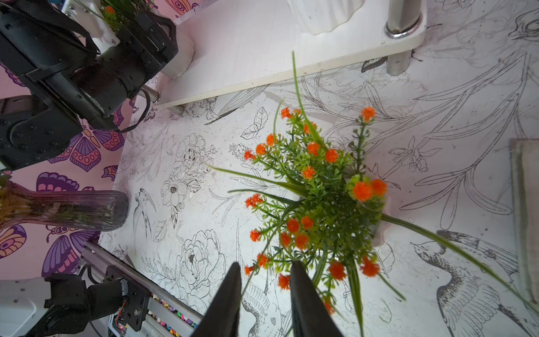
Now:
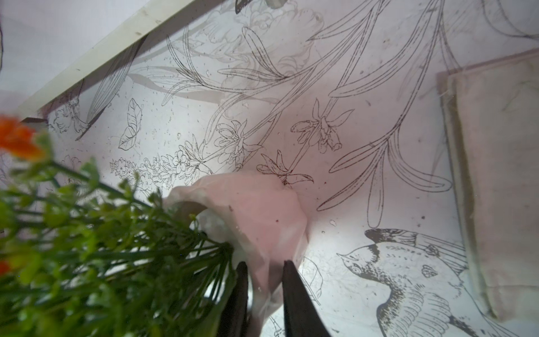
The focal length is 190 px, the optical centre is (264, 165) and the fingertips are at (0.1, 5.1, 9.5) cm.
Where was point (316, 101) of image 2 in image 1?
[413, 137]
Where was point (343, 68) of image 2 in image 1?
[438, 121]
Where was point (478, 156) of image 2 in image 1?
[534, 194]
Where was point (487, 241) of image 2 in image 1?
[535, 250]
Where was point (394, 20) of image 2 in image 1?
[482, 100]
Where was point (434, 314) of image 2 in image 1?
[486, 300]
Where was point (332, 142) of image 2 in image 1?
[421, 166]
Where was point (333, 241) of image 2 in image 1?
[408, 232]
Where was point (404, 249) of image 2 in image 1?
[467, 249]
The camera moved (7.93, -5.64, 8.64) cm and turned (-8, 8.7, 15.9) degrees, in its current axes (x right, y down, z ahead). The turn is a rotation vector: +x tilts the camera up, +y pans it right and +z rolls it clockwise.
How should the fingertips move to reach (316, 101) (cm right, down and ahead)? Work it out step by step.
Match in image 1: (413, 137)
Lens distortion: small
With the camera's turn undone = (413, 137) rotated by (8, -8.7, -15.9) degrees = (361, 79)
Parallax in x = 361 - 316 = 45 px
Pixels from centre = 361 - 264 = 97 px
Depth = (focal length × move right - pixels from centre × move ahead) / parallax = (190 × 7.93 - 97 × 8.64) / 45 = (1506.7 - 838.08) / 45 = 668.62 / 45 = 14.9 cm
Right of the camera ≈ 4.1 cm
Down from the camera ≈ -4.7 cm
From the fingertips = (right, down, depth) - fingertips = (4.1, -4.7, 14.9) - (0.1, 5.1, 9.5) = (4.0, -9.8, 5.4) cm
Between the fingers? no
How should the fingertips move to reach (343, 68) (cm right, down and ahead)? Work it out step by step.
Match in image 1: (438, 121)
Lens distortion: small
With the camera's turn undone = (438, 121) rotated by (8, -8.7, -15.9) degrees = (379, 58)
Parallax in x = 379 - 343 = 36 px
Pixels from centre = 379 - 264 = 115 px
Depth = (focal length × move right - pixels from centre × move ahead) / parallax = (190 × 7.93 - 115 × 8.64) / 36 = (1506.7 - 993.6) / 36 = 513.1 / 36 = 14.3 cm
Right of the camera ≈ 6.0 cm
Down from the camera ≈ -6.8 cm
From the fingertips = (right, down, depth) - fingertips = (6.0, -6.8, 14.3) - (0.1, 5.1, 9.5) = (5.9, -11.9, 4.8) cm
Between the fingers? no
